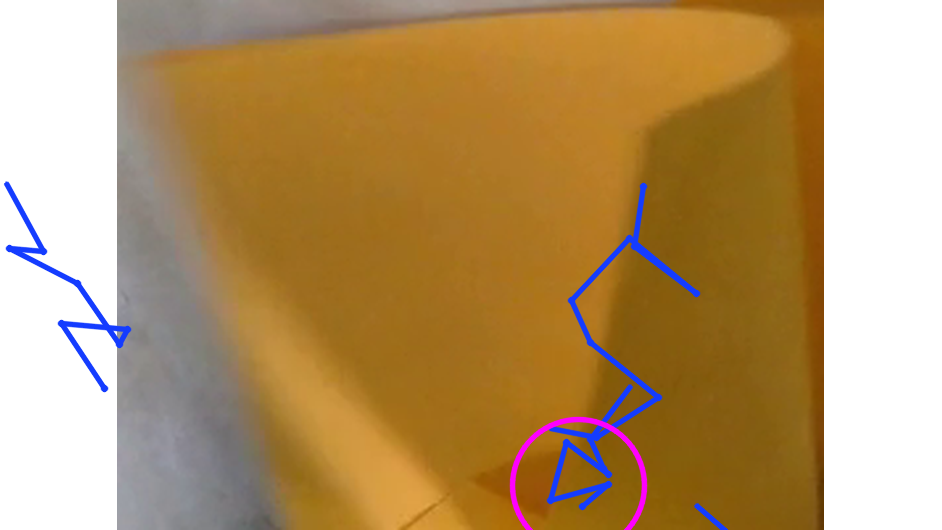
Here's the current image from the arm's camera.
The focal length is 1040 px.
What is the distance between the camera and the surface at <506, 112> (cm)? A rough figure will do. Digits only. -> 8
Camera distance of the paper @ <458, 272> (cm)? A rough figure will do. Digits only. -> 9
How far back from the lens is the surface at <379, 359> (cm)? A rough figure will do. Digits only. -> 10
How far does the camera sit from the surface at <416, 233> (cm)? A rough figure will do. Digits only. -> 9
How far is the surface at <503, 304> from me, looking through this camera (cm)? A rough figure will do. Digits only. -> 9
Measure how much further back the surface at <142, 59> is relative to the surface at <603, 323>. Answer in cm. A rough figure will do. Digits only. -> 6
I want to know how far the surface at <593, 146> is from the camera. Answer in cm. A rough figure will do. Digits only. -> 7
